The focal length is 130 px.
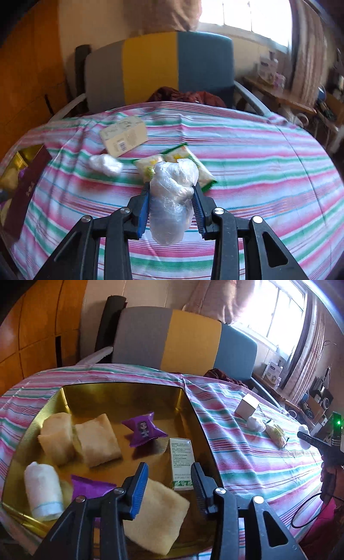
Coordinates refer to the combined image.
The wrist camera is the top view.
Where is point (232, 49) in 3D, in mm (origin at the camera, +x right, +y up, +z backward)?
(406, 664, -613)

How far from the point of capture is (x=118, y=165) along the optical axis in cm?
23.0

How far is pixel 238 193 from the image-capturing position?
0.193 metres

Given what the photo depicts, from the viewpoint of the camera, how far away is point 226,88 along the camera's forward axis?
29.49 inches

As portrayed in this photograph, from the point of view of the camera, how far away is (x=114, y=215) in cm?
6.5

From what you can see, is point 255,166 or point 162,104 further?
point 162,104

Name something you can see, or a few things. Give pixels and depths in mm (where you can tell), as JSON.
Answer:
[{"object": "dark red lid", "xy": [26, 190]}, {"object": "white plastic wad", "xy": [105, 165], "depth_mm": 207}, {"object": "cream box", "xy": [123, 136], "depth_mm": 254}, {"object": "striped cloth", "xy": [258, 162], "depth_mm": 241}]

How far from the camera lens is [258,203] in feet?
0.570

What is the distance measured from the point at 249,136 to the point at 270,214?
21.1 centimetres

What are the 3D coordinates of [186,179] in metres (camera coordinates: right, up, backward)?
(0.012, -0.021, -0.097)

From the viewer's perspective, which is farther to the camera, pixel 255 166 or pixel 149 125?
pixel 149 125

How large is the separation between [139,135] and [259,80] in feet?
3.415

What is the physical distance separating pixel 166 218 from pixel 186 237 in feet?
0.322

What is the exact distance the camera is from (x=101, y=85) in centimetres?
81.0

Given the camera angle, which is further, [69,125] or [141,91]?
[141,91]

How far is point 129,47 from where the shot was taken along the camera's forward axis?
66.4cm

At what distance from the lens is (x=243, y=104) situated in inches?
41.21

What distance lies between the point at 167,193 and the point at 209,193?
13.4 cm
